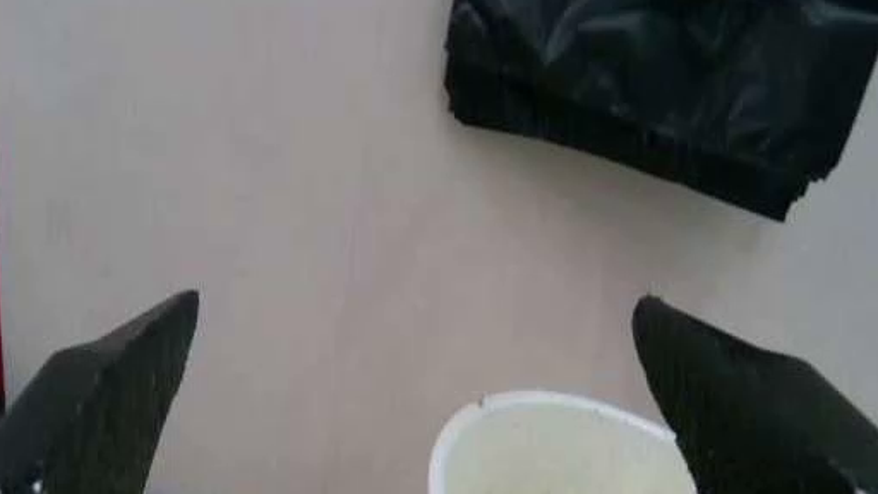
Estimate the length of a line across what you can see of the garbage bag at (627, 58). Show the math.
Physical size: about 32.5 cm
Edge pixels: (448, 58), (875, 58)
Size in the image = 875 - 448 = 427 px
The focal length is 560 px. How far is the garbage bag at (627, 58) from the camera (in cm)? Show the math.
Depth = focal length * physical size / size in the image = 560 * 32.5 / 427 = 42.6 cm
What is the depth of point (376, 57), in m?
0.484
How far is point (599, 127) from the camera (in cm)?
46.5
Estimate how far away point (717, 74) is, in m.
0.438
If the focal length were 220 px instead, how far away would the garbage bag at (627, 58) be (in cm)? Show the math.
Depth = focal length * physical size / size in the image = 220 * 32.5 / 427 = 16.7 cm
